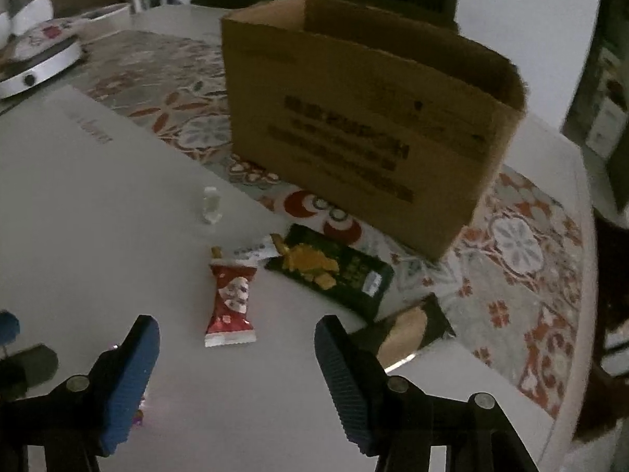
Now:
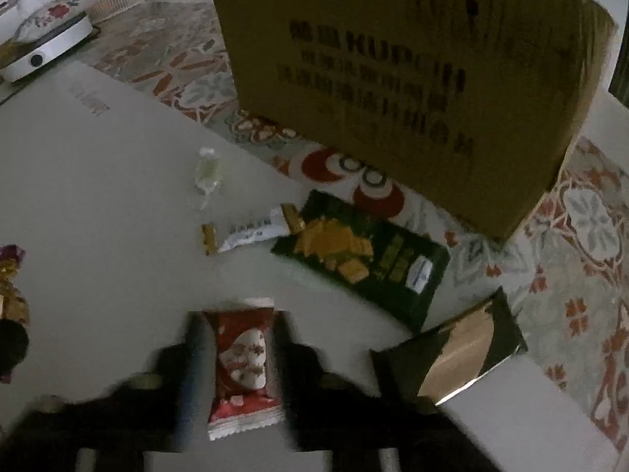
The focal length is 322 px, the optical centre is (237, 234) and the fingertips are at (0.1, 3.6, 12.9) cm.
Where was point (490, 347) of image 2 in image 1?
[424, 333]
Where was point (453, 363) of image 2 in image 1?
[397, 343]
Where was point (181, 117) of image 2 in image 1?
[181, 155]
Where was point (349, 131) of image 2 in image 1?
[321, 178]
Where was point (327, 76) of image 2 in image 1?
[309, 139]
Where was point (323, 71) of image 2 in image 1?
[306, 135]
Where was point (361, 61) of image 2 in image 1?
[336, 132]
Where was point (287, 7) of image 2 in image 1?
[284, 85]
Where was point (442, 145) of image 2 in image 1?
[390, 193]
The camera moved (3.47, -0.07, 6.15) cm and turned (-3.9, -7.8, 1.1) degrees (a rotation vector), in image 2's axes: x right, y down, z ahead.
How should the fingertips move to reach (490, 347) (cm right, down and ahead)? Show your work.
In image 1: (424, 333)
Lens distortion: too large to triangulate
Depth by eye ≈ 10.9 cm
Right of the camera ≈ 11.8 cm
Down from the camera ≈ 5.3 cm
From the fingertips = (right, down, depth) - fingertips = (11.8, 5.3, 10.9) - (0.1, 3.6, 12.9) = (11.7, 1.7, -2.0) cm
Would the fingertips close on that exact spot? no
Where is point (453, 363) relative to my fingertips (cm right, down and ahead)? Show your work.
In image 1: (397, 343)
Lens distortion: too large to triangulate
Depth by eye ≈ 11.1 cm
Right of the camera ≈ 9.6 cm
Down from the camera ≈ 5.8 cm
From the fingertips = (right, down, depth) - fingertips = (9.6, 5.8, 11.1) - (0.1, 3.6, 12.9) = (9.5, 2.2, -1.8) cm
Would the fingertips close on that exact spot? no
